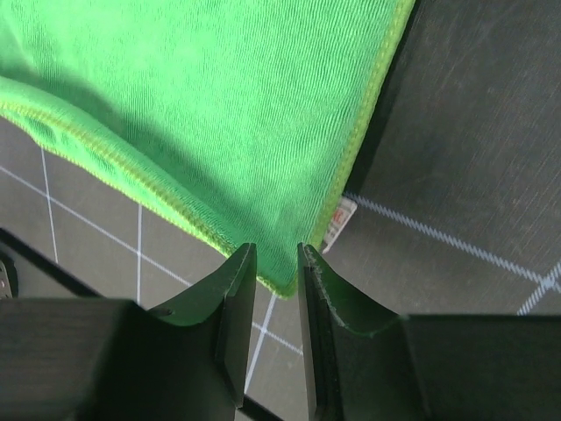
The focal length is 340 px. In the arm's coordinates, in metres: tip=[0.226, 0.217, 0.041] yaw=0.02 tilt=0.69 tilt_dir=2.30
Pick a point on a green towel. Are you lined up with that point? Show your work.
Green towel: pixel (223, 111)
Spot straight below the gripper: (292, 237)
Offset right in the picture ≈ -0.037 m
Offset up in the picture ≈ 0.055 m
Picture right, in the arm's axes = (cos(yaw), sin(yaw)) = (cos(0.02), sin(0.02)) = (1.000, 0.020)
Picture up, in the arm's axes = (-sin(yaw), cos(yaw)) = (-0.020, 1.000)
Move = offset right × picture right + offset up × picture up = -0.037 × (1.000, 0.020) + 0.055 × (-0.020, 1.000) = (-0.038, 0.054) m
Target = tip + move = (0.226, 0.217) + (-0.038, 0.054) = (0.188, 0.271) m
Distance to move = √((-0.038)² + 0.054²) = 0.066 m
Lined up (within 0.02 m)? 0.066 ≥ 0.02, so no
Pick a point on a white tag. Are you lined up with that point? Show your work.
White tag: pixel (347, 206)
Spot straight below the gripper: (292, 237)
Offset right in the picture ≈ 0.021 m
Offset up in the picture ≈ 0.016 m
Picture right, in the arm's axes = (cos(yaw), sin(yaw)) = (cos(0.02), sin(0.02)) = (1.000, 0.020)
Picture up, in the arm's axes = (-sin(yaw), cos(yaw)) = (-0.020, 1.000)
Move = offset right × picture right + offset up × picture up = 0.021 × (1.000, 0.020) + 0.016 × (-0.020, 1.000) = (0.021, 0.016) m
Target = tip + move = (0.226, 0.217) + (0.021, 0.016) = (0.247, 0.233) m
Distance to move = √(0.021² + 0.016²) = 0.026 m
Lined up (within 0.02 m)? 0.026 ≥ 0.02, so no
